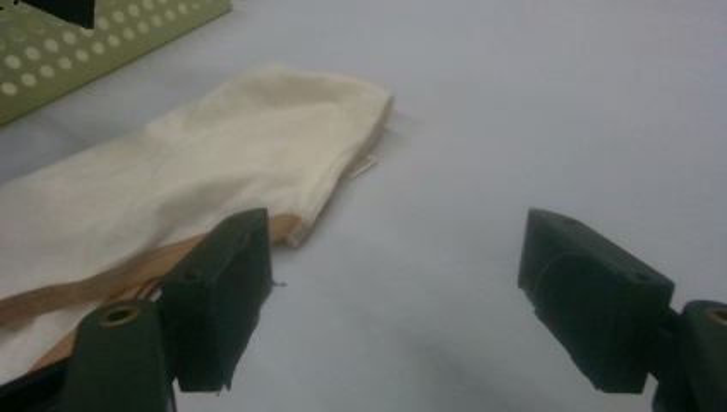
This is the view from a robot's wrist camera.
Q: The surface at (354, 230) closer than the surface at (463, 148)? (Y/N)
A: Y
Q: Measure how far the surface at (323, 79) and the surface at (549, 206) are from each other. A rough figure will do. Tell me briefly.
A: Just about 14 centimeters.
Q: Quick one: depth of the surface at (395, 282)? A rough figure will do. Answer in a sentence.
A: It's about 16 centimeters away.
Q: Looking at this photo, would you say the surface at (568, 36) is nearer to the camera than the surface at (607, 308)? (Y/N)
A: N
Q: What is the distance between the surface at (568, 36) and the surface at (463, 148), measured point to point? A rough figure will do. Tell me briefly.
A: roughly 15 centimeters
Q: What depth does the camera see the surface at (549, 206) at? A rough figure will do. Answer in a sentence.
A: The surface at (549, 206) sits about 18 centimeters away.
